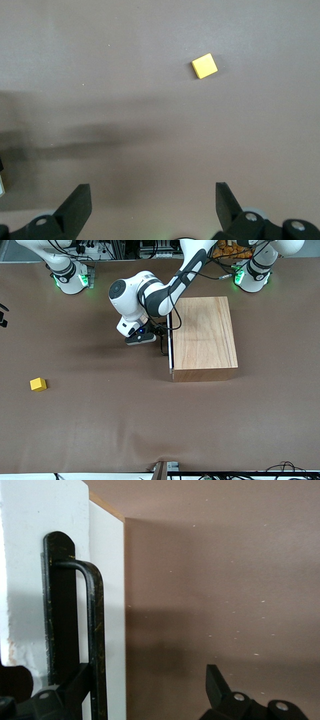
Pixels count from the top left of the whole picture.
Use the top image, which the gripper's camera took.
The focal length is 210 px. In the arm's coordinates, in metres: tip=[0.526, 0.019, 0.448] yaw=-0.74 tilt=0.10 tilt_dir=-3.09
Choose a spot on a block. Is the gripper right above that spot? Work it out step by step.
Block: at (204, 66)
Going straight down, the gripper lands at: (172, 101)
Error right in the picture ≈ 0.084 m
Error up in the picture ≈ 0.096 m
Picture right, in the arm's axes = (cos(yaw), sin(yaw)) = (cos(-0.74), sin(-0.74)) = (0.738, -0.674)
Picture up, in the arm's axes = (-sin(yaw), cos(yaw)) = (0.674, 0.738)
Move = error right × picture right + error up × picture up = 0.084 × (0.738, -0.674) + 0.096 × (0.674, 0.738) = (0.127, 0.014) m
New position = tip + move = (0.526, 0.019) + (0.127, 0.014) = (0.653, 0.033) m
Length of the move = √(0.127² + 0.014²) = 0.128 m
Lined up (within 0.02 m)? 0.128 ≥ 0.02, so no
